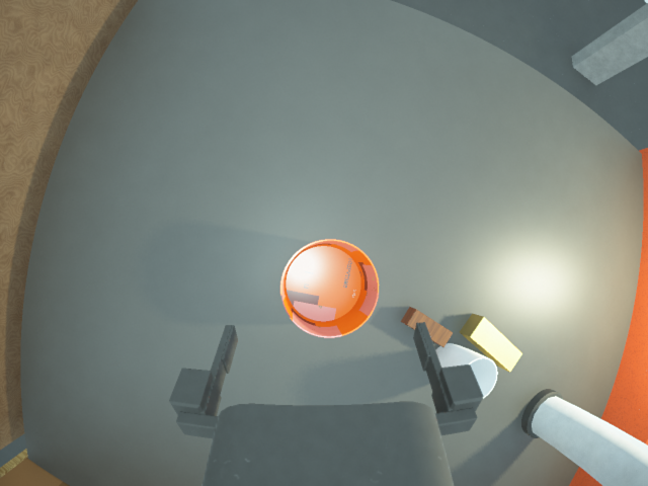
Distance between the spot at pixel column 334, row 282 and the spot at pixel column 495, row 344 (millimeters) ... 237 mm
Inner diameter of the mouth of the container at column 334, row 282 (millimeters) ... 98 mm
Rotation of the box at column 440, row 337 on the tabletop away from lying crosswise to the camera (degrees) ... 33°
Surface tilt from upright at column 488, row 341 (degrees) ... 90°
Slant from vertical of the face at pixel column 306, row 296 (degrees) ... 90°
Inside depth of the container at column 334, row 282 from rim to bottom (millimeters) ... 65 mm
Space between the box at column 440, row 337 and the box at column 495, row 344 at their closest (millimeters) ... 23 mm
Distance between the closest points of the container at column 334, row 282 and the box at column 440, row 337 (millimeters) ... 62 mm
